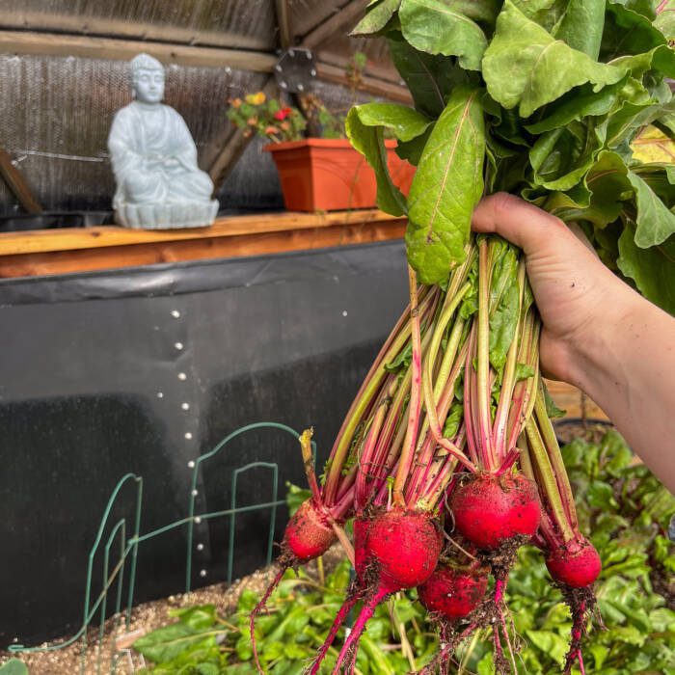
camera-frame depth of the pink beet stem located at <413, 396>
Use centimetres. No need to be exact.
81 cm.
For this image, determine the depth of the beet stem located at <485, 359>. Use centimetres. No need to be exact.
82 cm.
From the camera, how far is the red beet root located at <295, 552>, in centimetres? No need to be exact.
86 cm.
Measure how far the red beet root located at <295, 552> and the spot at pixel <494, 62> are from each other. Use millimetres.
456 mm.
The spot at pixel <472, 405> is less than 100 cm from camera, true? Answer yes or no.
Yes.
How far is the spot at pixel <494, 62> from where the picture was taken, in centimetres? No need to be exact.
76 cm.
